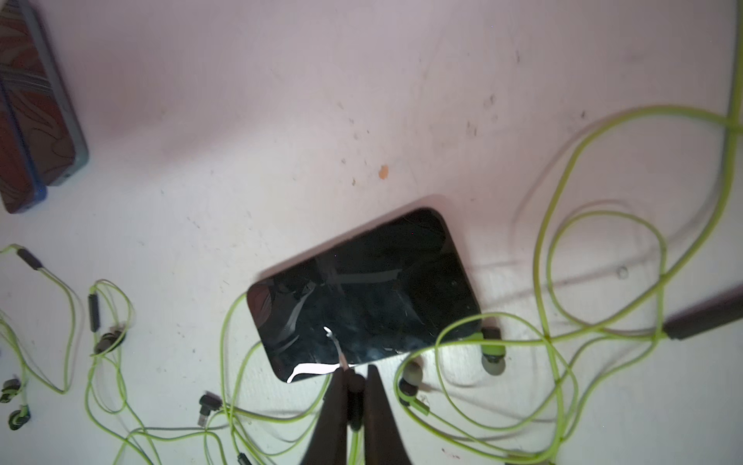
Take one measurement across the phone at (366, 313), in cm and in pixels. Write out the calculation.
Actual size ≈ 7.5 cm
Opposite edges: (338, 244), (384, 357)
Size in pixels = √((384 - 338)² + (357 - 244)²) = 122 px
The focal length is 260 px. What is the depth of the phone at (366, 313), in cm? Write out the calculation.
Depth = focal length × actual size / size in pixels = 260 × 7.5 / 122 = 16.0 cm
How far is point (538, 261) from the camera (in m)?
0.138
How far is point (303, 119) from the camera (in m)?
0.171
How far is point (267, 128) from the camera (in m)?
0.180
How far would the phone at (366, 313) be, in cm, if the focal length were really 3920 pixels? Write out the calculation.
Depth = focal length × actual size / size in pixels = 3920 × 7.5 / 122 = 241.0 cm
